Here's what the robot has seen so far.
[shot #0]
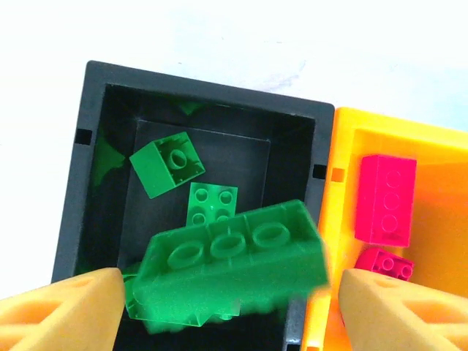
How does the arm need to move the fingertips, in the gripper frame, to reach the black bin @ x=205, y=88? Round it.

left 1 cm, up 5 cm and forward 7 cm

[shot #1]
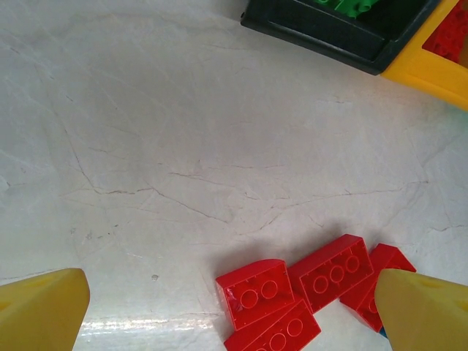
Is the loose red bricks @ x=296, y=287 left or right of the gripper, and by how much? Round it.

right 5 cm

